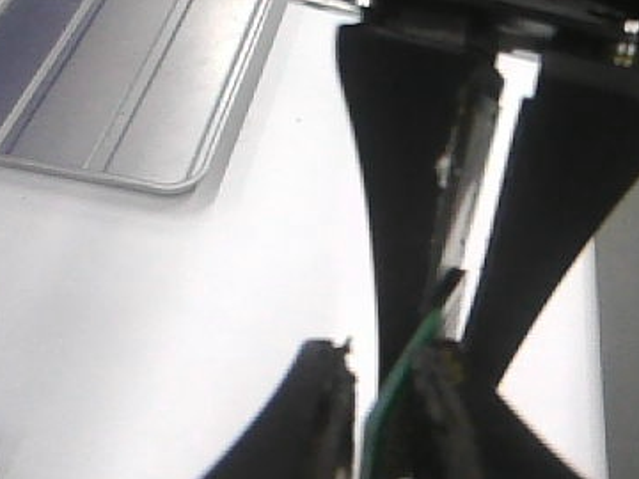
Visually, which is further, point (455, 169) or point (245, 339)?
point (245, 339)

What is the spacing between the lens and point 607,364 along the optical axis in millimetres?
372

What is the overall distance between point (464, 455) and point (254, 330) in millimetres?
273

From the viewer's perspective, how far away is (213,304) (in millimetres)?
367

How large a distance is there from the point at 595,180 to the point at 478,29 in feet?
0.093

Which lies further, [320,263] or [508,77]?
[508,77]

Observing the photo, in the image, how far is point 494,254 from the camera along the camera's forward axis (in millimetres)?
134

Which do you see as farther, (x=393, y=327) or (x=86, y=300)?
(x=86, y=300)

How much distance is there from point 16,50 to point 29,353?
0.182 m

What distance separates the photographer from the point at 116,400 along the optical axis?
338 mm

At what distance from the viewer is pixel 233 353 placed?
35.3cm

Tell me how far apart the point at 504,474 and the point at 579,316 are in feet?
1.005

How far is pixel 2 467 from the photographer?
12.54 inches

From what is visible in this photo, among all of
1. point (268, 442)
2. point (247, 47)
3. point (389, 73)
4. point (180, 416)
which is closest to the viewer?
point (268, 442)

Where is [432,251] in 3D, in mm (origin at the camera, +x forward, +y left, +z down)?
(135, -18, 2)

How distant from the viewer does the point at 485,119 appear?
0.142 metres

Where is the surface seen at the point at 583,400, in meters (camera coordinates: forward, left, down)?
(0.349, -0.106, 0.065)

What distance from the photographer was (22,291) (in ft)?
1.199

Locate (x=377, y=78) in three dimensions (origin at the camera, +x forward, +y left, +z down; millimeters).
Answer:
(130, -9, -24)

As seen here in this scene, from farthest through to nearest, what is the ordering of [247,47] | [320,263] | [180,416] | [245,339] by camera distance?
[247,47] → [320,263] → [245,339] → [180,416]

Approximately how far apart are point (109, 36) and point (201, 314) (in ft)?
0.606

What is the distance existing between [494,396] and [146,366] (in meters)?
0.258

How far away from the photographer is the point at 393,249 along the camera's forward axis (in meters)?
0.137
